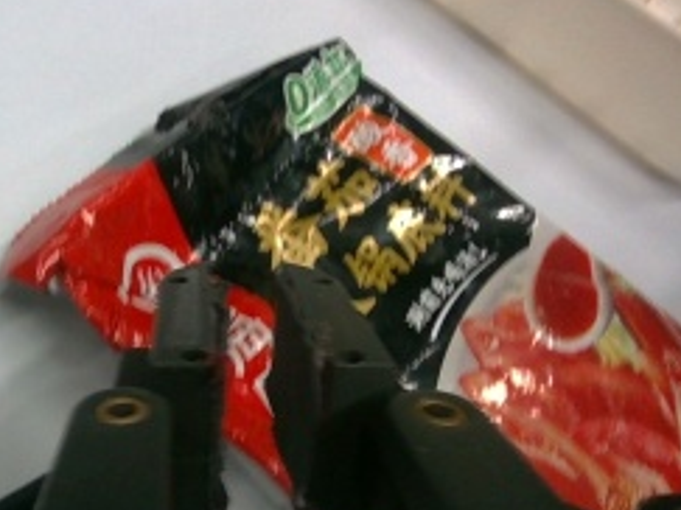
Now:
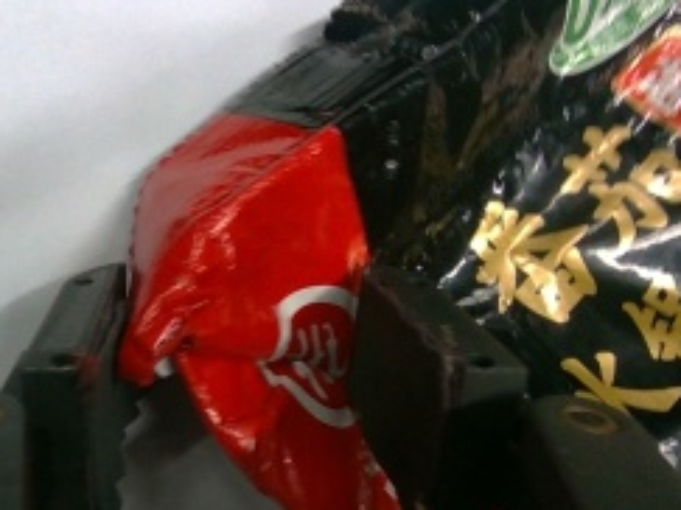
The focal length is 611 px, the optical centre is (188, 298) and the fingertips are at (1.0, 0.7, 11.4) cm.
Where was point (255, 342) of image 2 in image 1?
[110, 275]
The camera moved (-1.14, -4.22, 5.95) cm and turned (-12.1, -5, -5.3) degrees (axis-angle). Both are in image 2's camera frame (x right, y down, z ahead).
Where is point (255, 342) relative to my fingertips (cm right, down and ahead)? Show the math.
In image 1: (110, 275)
Lens distortion: small
Without the rotation = (110, 275) rotated by (12.1, 5, 5.3) degrees = (171, 139)
Parallax in y = 139 − 342 = -203 px
Pixels from centre = 139 − 298 = -159 px
Depth = (focal length × move down − pixels from centre × move ahead) / parallax = (611 × (-4.22) − (-159) × 5.95) / (-203) = (-2578.42 − (-946.05)) / (-203) = -1632.37 / (-203) = 8.0 cm
Right of the camera = (x − centre x) × depth / focal length = (255 − 188) × 8.0 / 611 = 0.9 cm
Down from the camera = (y − centre y) × depth / focal length = (342 − 298) × 8.0 / 611 = 0.6 cm
From the fingertips = (right, down, depth) − fingertips = (0.9, 0.6, 8.0) − (1.0, 0.7, 11.4) = (-0.1, -0.1, -3.4) cm
Would closing now pinch that exact spot? maybe
